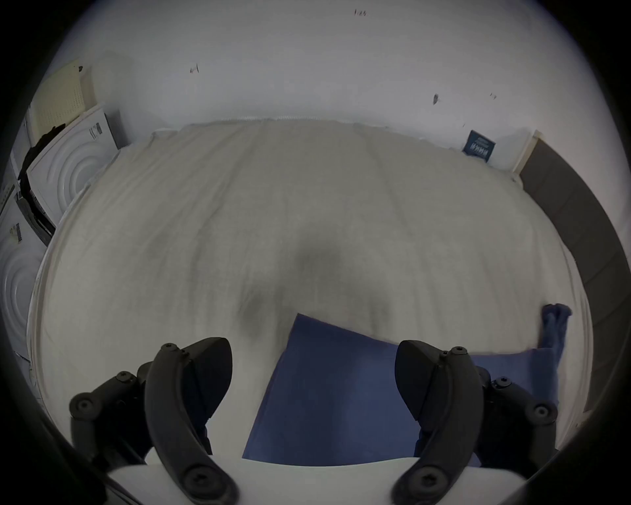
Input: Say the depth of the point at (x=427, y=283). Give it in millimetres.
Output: ~194 millimetres
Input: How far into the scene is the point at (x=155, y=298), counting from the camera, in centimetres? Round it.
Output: ~16 centimetres
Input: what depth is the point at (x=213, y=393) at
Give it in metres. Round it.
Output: ~0.06 metres
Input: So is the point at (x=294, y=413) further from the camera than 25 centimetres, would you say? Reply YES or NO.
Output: NO
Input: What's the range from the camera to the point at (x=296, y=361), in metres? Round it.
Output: ~0.14 metres
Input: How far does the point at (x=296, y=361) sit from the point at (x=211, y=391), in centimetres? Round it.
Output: ~9 centimetres
